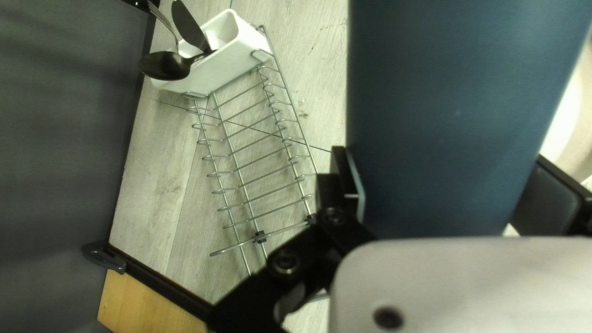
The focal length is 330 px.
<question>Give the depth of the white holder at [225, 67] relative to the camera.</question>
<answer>0.468 m.</answer>
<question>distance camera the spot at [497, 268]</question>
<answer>0.073 m.</answer>
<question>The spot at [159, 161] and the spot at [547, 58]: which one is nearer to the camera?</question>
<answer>The spot at [547, 58].</answer>
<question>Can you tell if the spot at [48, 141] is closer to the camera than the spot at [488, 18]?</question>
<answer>No.</answer>
